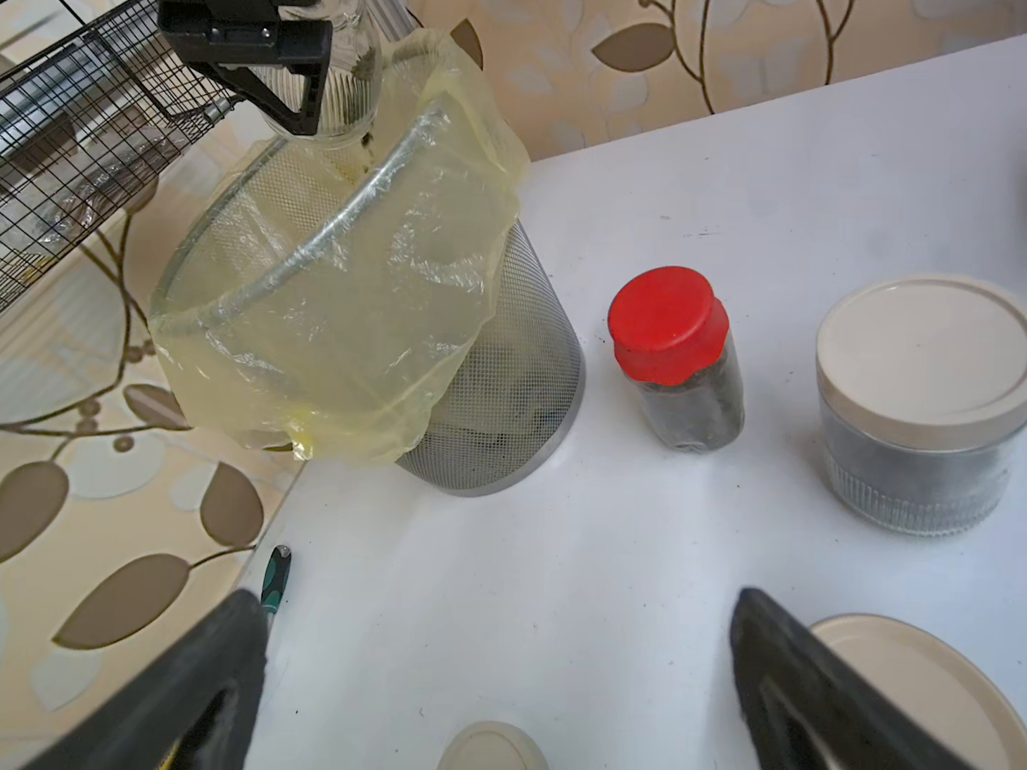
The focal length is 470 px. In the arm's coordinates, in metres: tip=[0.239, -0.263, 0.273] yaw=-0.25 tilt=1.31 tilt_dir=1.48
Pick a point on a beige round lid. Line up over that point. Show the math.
Beige round lid: pixel (914, 669)
Going straight down, the gripper lands at: (734, 769)
Offset right in the picture ≈ 0.095 m
Offset up in the picture ≈ 0.025 m
Picture right, in the arm's axes = (cos(yaw), sin(yaw)) = (cos(-0.25), sin(-0.25)) = (0.969, -0.247)
Picture up, in the arm's axes = (-sin(yaw), cos(yaw)) = (0.247, 0.969)
Move = offset right × picture right + offset up × picture up = 0.095 × (0.969, -0.247) + 0.025 × (0.247, 0.969) = (0.098, 0.001) m
Goal = tip + move = (0.239, -0.263) + (0.098, 0.001) = (0.337, -0.262) m
Length of the move = √(0.098² + 0.001²) = 0.098 m
Lined up to begin with (within 0.02 m)? 0.098 ≥ 0.02, so no
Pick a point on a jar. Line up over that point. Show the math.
Jar: pixel (665, 317)
Going straight down, the gripper lands at: (734, 769)
Offset right in the picture ≈ 0.047 m (as if seen from straight overhead; perspective puts the point's pixel left of the landing spot)
Offset up in the picture ≈ 0.180 m
Picture right, in the arm's axes = (cos(yaw), sin(yaw)) = (cos(-0.25), sin(-0.25)) = (0.969, -0.247)
Picture up, in the arm's axes = (-sin(yaw), cos(yaw)) = (0.247, 0.969)
Move = offset right × picture right + offset up × picture up = 0.047 × (0.969, -0.247) + 0.180 × (0.247, 0.969) = (0.090, 0.163) m
Goal = tip + move = (0.239, -0.263) + (0.090, 0.163) = (0.329, -0.100) m
Length of the move = √(0.090² + 0.163²) = 0.186 m
Lined up to begin with (within 0.02 m)? 0.186 ≥ 0.02, so no
